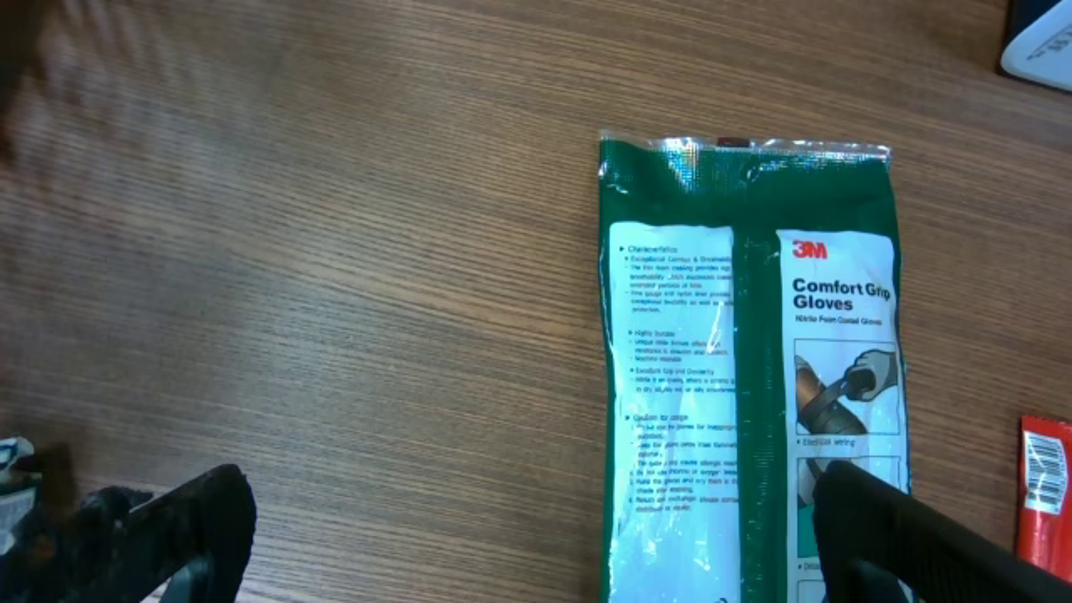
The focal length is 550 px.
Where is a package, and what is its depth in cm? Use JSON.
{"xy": [749, 253], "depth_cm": 23.1}
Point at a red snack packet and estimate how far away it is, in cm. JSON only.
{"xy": [1044, 535], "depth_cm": 23.0}
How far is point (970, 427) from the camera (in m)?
0.24
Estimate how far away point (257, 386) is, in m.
0.23
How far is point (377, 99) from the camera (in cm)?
24.3
